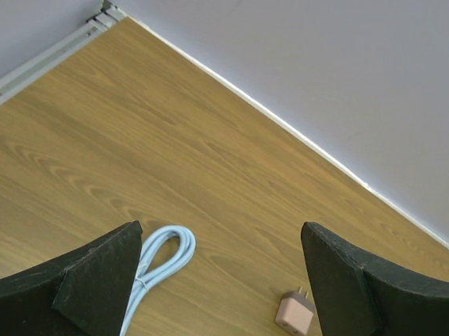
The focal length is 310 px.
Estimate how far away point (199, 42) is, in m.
0.551
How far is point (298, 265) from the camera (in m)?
0.470
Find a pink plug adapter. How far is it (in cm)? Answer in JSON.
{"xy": [296, 312], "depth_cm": 40.0}
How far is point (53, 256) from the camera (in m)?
0.322
